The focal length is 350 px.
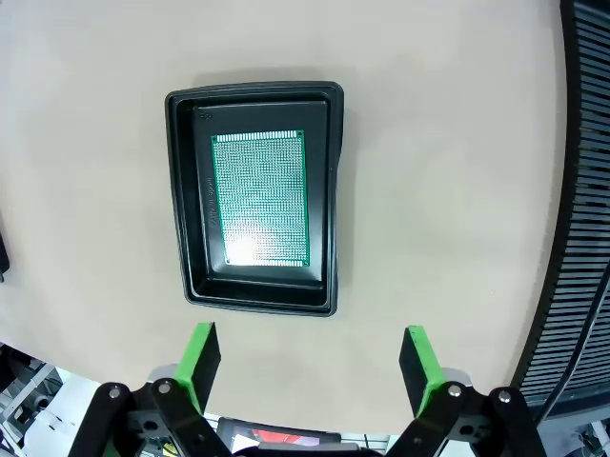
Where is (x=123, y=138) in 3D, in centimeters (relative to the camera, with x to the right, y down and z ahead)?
(-17.5, -9.6, 29.0)

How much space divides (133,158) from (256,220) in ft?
0.451

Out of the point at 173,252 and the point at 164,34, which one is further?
the point at 173,252

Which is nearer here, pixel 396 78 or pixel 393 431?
pixel 396 78

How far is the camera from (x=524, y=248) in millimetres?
268

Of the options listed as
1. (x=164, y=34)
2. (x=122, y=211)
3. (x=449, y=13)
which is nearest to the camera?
(x=449, y=13)

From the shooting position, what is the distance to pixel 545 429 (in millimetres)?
284

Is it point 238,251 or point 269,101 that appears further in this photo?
point 238,251

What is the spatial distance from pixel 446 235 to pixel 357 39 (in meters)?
0.178

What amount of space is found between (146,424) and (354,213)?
0.230m

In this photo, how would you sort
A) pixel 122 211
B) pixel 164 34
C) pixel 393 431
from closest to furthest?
pixel 164 34 < pixel 122 211 < pixel 393 431

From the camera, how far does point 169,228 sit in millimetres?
317

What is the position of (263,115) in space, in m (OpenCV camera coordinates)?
(-0.033, -0.099, 0.264)

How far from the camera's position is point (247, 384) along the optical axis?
376 mm

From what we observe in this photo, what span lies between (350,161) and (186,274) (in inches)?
6.88

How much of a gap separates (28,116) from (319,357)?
448mm

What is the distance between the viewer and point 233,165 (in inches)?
11.16

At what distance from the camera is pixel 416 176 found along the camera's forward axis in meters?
0.263

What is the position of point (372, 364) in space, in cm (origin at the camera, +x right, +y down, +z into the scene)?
(7.2, 13.3, 33.7)

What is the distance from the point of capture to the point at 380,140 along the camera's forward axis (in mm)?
258

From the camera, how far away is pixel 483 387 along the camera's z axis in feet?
1.082

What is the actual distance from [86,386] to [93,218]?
543 millimetres

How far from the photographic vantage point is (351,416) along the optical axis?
0.372 m
